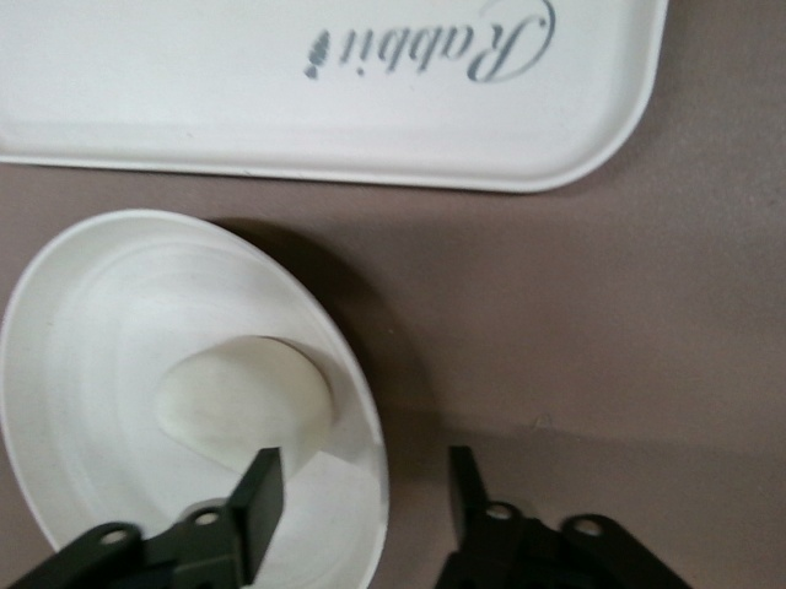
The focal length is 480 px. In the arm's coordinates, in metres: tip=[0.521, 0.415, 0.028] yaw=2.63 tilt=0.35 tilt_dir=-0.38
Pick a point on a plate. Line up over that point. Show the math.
Plate: pixel (135, 291)
Spot straight below the gripper: (375, 455)
Error right in the picture ≈ -0.118 m
Error up in the picture ≈ 0.055 m
Picture right, in the arm's axes = (cos(yaw), sin(yaw)) = (cos(2.63), sin(2.63)) = (-0.872, 0.490)
Picture up, in the arm's axes = (-sin(yaw), cos(yaw)) = (-0.490, -0.872)
Move = error right × picture right + error up × picture up = -0.118 × (-0.872, 0.490) + 0.055 × (-0.490, -0.872) = (0.076, -0.106) m
Goal = tip + move = (0.521, 0.415) + (0.076, -0.106) = (0.597, 0.309) m
Length of the move = √(0.076² + (-0.106)²) = 0.130 m
Lined up before the move (within 0.02 m)? 0.130 ≥ 0.02, so no
